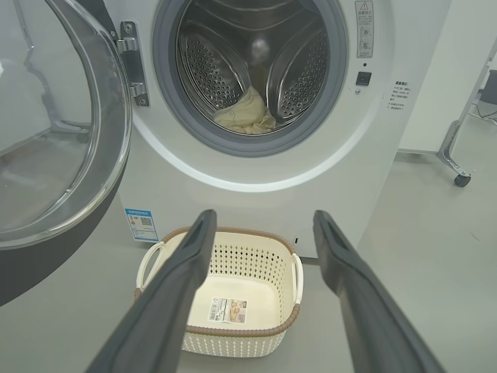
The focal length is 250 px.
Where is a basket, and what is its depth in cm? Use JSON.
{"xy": [256, 270], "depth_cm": 60.8}
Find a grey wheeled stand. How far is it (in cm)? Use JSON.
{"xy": [463, 179], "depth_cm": 105.4}
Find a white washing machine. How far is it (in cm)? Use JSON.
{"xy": [332, 56], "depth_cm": 40.9}
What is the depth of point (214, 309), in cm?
55.5
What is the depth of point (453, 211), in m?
0.915
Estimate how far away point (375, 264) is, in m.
0.682
